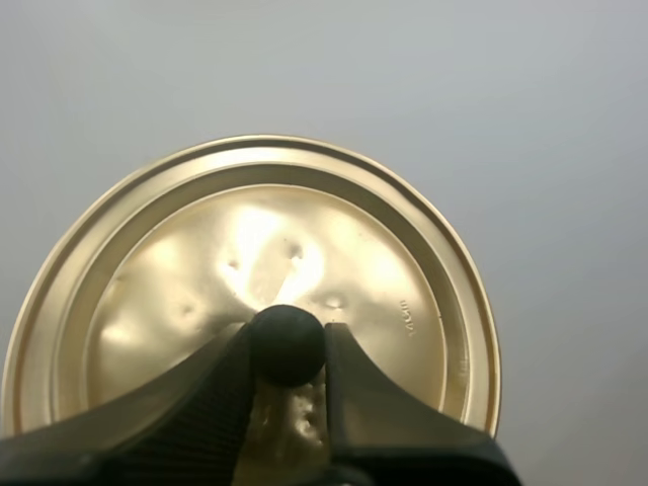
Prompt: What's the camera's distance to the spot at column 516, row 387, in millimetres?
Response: The spot at column 516, row 387 has a depth from the camera of 393 mm.

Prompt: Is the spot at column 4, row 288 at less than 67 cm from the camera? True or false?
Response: True

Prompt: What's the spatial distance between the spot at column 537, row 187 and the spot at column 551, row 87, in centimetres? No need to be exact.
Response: The straight-line distance between the spot at column 537, row 187 and the spot at column 551, row 87 is 10 cm.

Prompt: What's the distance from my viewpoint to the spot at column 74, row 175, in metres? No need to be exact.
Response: From the lens, the spot at column 74, row 175 is about 0.34 m away.

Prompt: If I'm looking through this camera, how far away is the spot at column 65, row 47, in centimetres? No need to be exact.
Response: Measured from the camera, the spot at column 65, row 47 is 34 cm away.

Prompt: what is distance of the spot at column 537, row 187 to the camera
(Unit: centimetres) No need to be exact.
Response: Measured from the camera, the spot at column 537, row 187 is 38 cm away.

